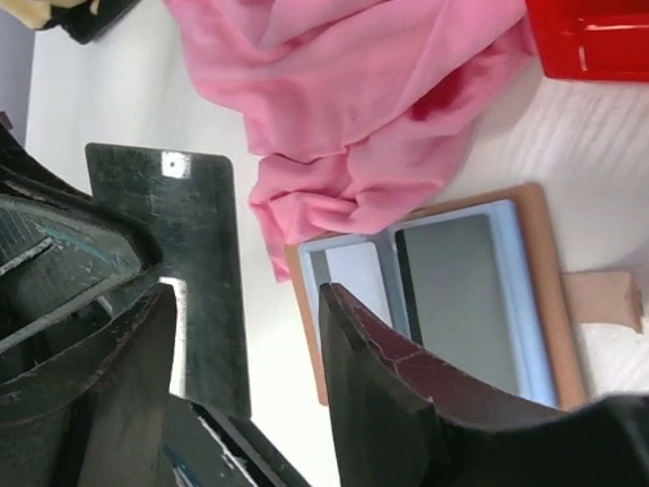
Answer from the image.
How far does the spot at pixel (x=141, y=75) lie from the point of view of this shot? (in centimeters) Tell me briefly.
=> Along the camera's viewing axis, the spot at pixel (x=141, y=75) is 47.5 cm out.
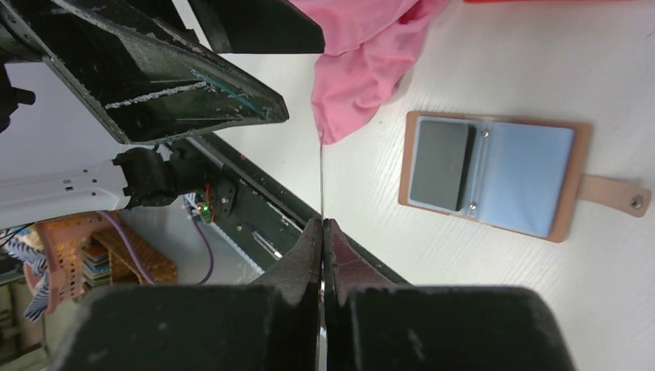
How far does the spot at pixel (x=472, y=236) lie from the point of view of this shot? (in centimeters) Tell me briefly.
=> Along the camera's viewing axis, the spot at pixel (x=472, y=236) is 34.3 cm out.
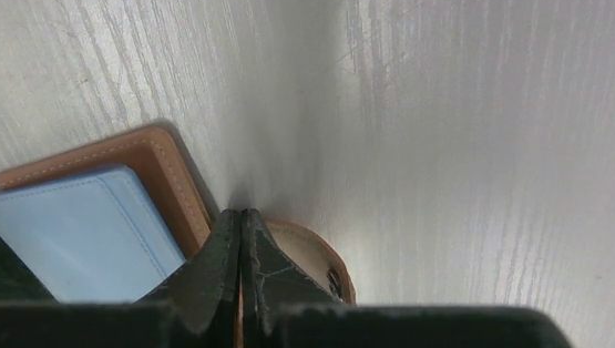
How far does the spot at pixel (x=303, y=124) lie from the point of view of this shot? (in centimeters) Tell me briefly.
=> Along the camera's viewing axis, the spot at pixel (x=303, y=124) is 13.3 cm out.
